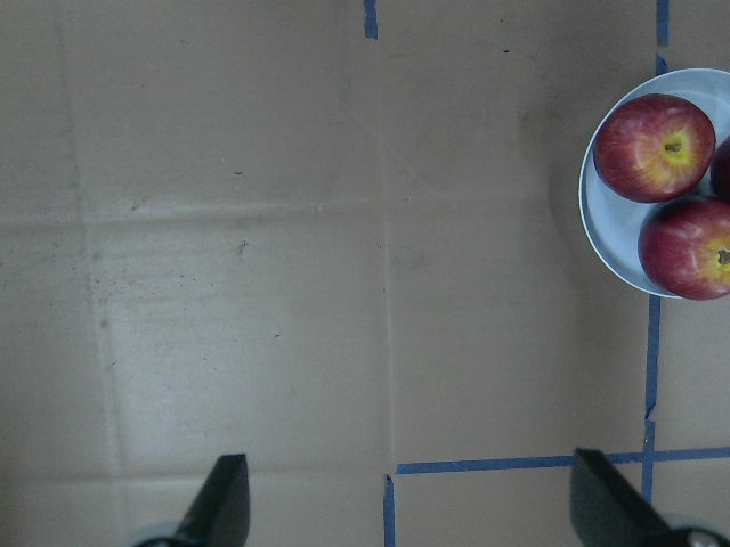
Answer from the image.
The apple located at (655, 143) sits 31.7 centimetres from the gripper's fingertips.
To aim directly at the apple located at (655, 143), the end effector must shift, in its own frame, up.
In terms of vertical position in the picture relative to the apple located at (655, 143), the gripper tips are further down.
